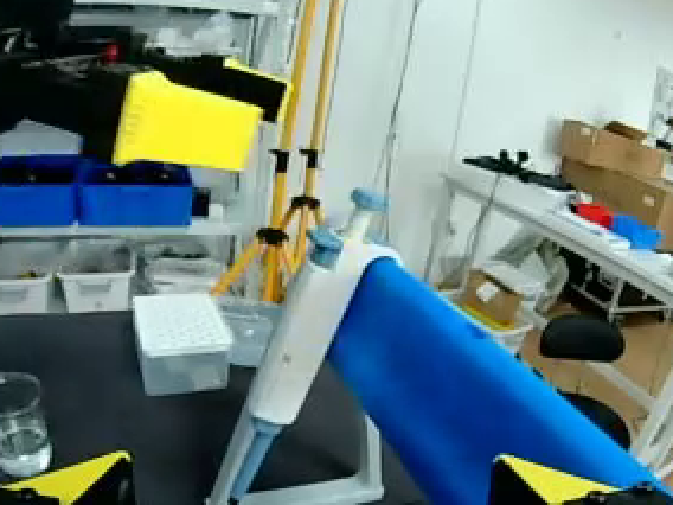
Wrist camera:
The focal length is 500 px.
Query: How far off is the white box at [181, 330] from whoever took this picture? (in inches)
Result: About 22.3in from the camera.
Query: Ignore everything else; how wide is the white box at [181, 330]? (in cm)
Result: 10.6cm, roughly.
